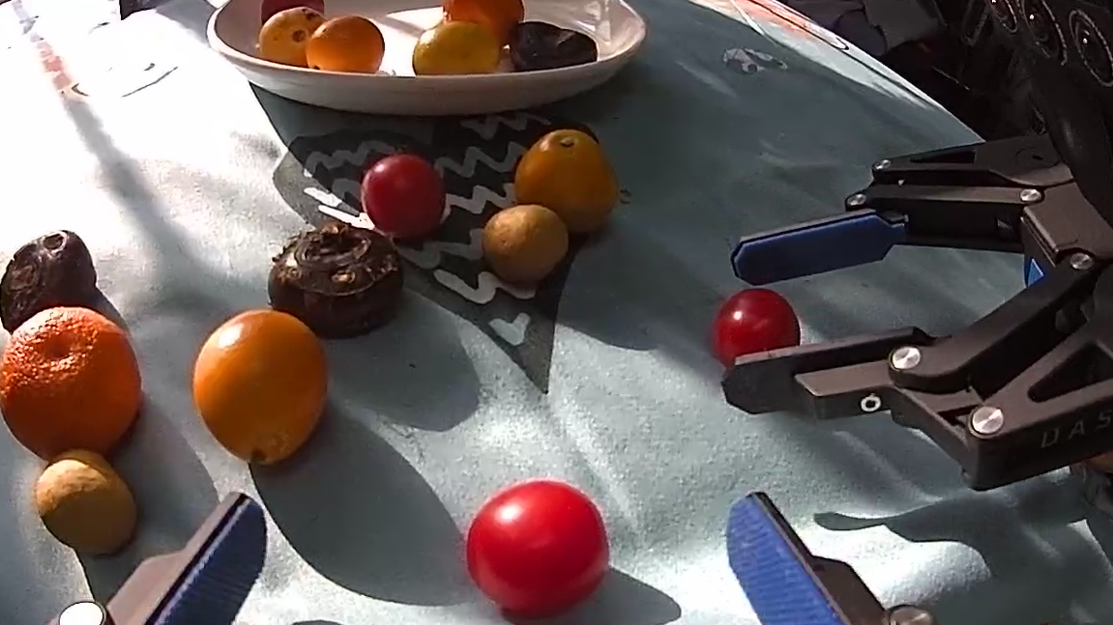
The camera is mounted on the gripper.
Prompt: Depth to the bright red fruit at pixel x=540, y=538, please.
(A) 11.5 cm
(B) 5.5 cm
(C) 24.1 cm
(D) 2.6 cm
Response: A

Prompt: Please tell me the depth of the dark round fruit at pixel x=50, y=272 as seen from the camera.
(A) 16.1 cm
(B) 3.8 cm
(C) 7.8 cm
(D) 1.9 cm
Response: A

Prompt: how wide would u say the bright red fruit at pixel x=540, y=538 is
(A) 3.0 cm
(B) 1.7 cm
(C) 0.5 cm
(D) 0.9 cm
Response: A

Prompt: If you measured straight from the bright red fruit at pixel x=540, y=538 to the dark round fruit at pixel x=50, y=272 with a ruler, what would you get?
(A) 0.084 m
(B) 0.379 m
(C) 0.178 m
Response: C

